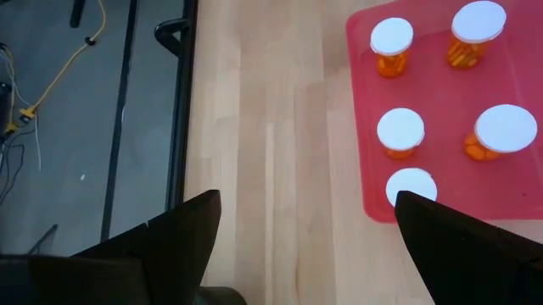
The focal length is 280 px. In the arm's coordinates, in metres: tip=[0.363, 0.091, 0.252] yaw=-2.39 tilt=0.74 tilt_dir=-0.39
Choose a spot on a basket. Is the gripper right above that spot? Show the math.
Basket: pixel (365, 161)
Spot straight below the gripper: (357, 229)
Error right in the picture ≈ 0.018 m
Error up in the picture ≈ 0.085 m
Picture right, in the arm's axes = (cos(yaw), sin(yaw)) = (cos(-2.39), sin(-2.39)) = (-0.731, -0.683)
Picture up, in the arm's axes = (-sin(yaw), cos(yaw)) = (0.683, -0.731)
Move = error right · picture right + error up · picture up = 0.018 · (-0.731, -0.683) + 0.085 · (0.683, -0.731) = (0.045, -0.074) m
New position = tip + move = (0.363, 0.091) + (0.045, -0.074) = (0.408, 0.017) m
Distance to move = √(0.045² + (-0.074)²) = 0.087 m
Lined up (within 0.02 m)? 0.087 ≥ 0.02, so no
